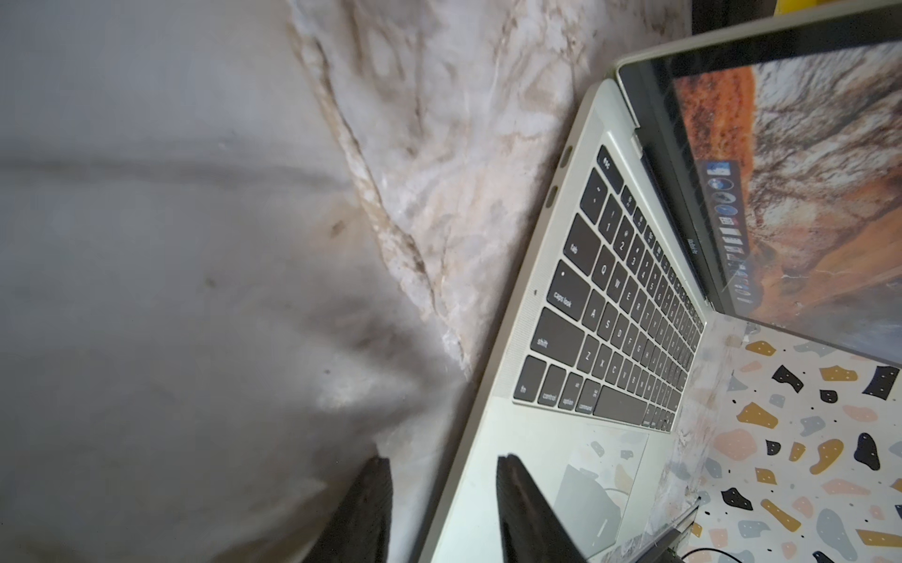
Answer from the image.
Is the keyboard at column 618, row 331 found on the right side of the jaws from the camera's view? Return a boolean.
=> True
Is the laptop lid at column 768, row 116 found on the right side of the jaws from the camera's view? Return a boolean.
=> True
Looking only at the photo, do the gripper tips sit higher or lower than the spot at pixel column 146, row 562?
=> The gripper tips are higher in the photo.
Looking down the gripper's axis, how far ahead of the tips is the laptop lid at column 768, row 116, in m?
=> 0.07 m along the approach axis.
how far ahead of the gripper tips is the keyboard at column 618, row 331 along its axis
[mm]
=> 84 mm along the approach axis.
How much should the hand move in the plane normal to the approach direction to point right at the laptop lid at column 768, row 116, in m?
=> The gripper should go 0.12 m right and 0.09 m up.
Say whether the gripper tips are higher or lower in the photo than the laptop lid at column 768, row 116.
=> The gripper tips are lower in the photo.
